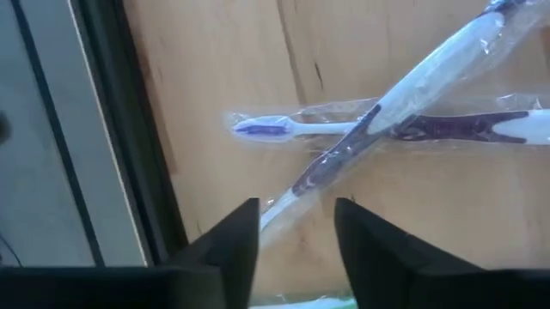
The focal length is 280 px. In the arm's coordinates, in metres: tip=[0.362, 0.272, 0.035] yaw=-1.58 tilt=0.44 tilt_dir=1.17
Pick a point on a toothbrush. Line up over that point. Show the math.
Toothbrush: pixel (417, 91)
Spot straight below the gripper: (325, 181)
Offset right in the picture ~ 0.039 m
Offset up in the picture ~ 0.044 m
Picture right, in the arm's axes = (cos(yaw), sin(yaw)) = (cos(-1.58), sin(-1.58)) = (-0.009, -1.000)
Picture up, in the arm's axes = (-sin(yaw), cos(yaw)) = (1.000, -0.009)
Move = offset right * picture right + offset up * picture up = 0.039 * (-0.009, -1.000) + 0.044 * (1.000, -0.009) = (0.044, -0.039) m
Target = tip + move = (0.362, 0.272) + (0.044, -0.039) = (0.406, 0.233) m
Length of the move = sqrt(0.044**2 + (-0.039)**2) = 0.059 m
Lined up to begin with (within 0.02 m)? 0.059 >= 0.02, so no
